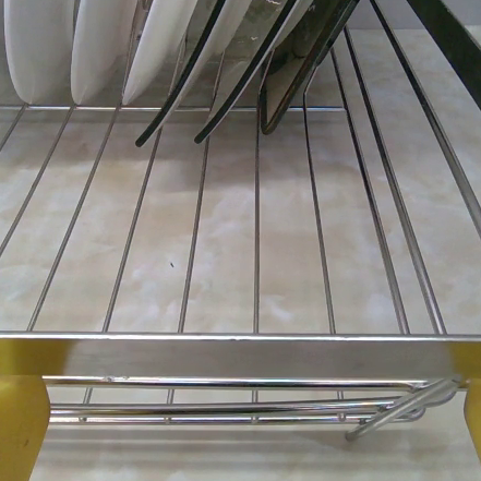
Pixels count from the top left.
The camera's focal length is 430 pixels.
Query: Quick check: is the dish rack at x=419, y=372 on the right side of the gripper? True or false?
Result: true
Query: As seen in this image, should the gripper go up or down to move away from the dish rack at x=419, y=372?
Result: down
